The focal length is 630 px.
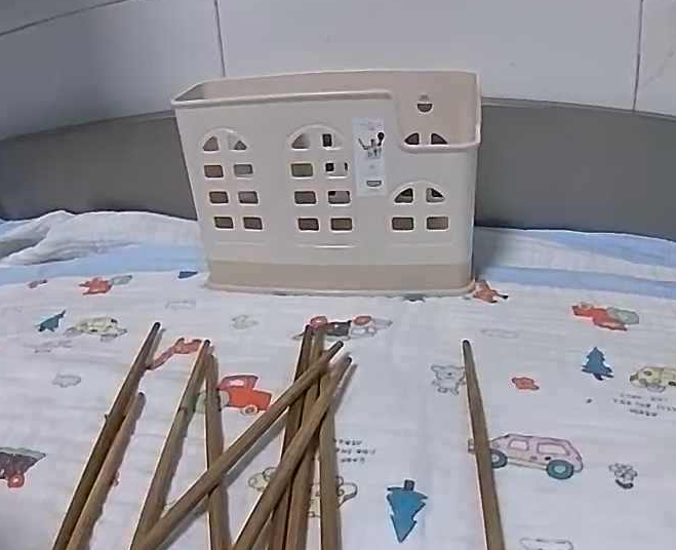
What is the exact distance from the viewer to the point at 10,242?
550 mm

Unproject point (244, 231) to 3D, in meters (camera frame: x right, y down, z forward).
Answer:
(-0.064, -0.031, 0.433)

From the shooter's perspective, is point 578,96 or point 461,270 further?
point 578,96

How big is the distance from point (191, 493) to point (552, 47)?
0.41m

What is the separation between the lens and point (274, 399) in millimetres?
337

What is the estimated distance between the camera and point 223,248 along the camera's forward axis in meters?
0.45

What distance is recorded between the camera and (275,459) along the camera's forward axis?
0.971 feet

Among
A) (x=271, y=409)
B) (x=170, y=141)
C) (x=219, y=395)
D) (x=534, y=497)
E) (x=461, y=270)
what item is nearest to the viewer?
(x=534, y=497)

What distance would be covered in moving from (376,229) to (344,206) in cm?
2.6

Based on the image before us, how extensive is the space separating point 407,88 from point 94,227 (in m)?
0.29

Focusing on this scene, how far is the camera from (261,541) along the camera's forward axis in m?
0.25

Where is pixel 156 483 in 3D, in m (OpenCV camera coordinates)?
(-0.088, 0.096, 0.280)

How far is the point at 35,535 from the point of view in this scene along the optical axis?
0.26 metres

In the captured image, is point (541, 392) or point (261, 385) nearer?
point (541, 392)

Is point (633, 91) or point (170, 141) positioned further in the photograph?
point (170, 141)

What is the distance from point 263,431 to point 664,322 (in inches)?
10.71

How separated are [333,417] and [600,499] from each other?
139 millimetres

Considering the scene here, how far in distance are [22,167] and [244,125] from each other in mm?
288

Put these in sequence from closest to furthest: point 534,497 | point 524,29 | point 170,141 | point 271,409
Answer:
point 534,497 < point 271,409 < point 524,29 < point 170,141

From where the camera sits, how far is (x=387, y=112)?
0.37m

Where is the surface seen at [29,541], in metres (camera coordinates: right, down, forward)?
(-0.150, 0.119, 0.256)

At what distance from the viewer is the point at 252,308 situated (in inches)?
16.88

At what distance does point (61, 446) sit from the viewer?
31.5 centimetres
